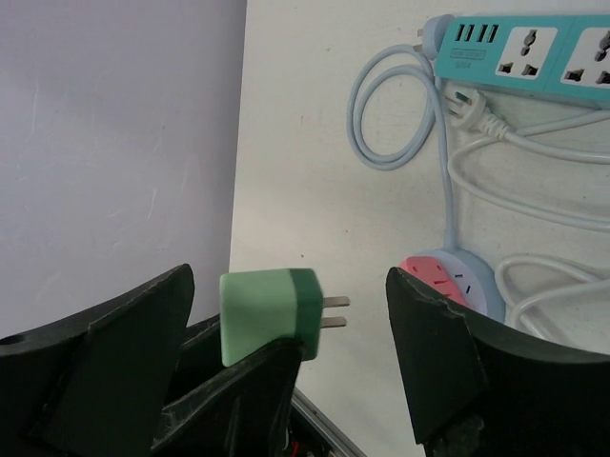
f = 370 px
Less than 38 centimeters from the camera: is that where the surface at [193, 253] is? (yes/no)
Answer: No.
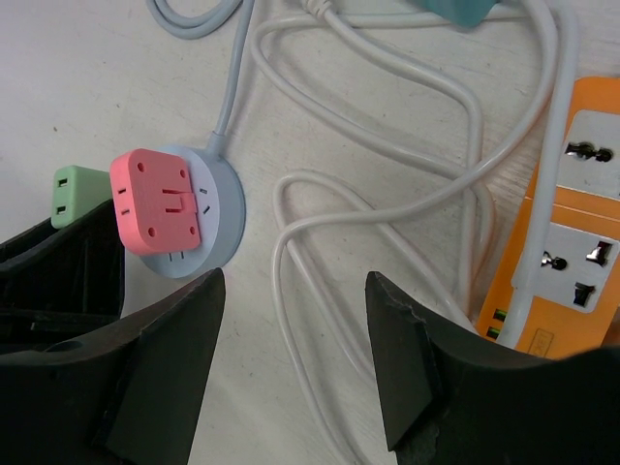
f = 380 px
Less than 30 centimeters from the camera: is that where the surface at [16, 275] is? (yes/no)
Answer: Yes.
